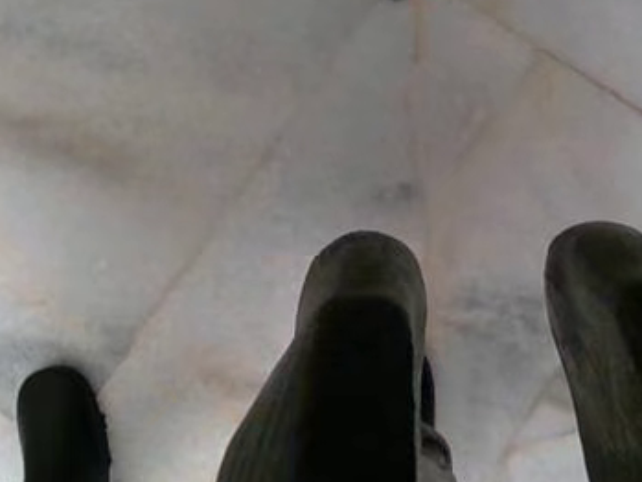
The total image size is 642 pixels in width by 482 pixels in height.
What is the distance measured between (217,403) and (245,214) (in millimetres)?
163

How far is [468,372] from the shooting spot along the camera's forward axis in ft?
2.072

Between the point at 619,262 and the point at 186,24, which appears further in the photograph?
the point at 186,24

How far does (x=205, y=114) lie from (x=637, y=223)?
388 millimetres

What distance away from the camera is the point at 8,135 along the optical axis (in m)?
0.684

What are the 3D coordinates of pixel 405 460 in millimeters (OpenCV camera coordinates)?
(7, 18, 63)

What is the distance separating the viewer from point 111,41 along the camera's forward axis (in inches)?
26.60

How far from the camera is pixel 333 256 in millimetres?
95

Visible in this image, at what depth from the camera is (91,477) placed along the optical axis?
2.061ft

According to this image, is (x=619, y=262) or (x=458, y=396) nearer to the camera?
(x=619, y=262)

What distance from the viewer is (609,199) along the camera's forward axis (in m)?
0.626

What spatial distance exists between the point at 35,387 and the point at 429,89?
42.1 cm

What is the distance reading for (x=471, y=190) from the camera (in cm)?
63.5

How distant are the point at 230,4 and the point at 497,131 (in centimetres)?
26.1

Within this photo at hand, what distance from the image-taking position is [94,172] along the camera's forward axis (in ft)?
2.206

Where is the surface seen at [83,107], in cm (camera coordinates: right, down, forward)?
(-20.9, -11.8, 67.6)

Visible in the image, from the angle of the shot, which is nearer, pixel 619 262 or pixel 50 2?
pixel 619 262
